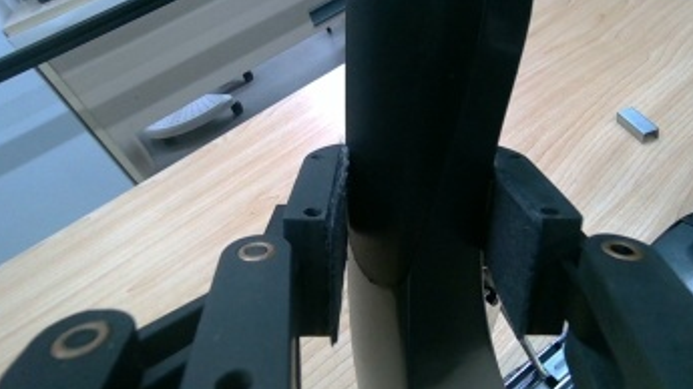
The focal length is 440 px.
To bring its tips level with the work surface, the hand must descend 6.9 inches.
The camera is 9.8 inches above the work surface.
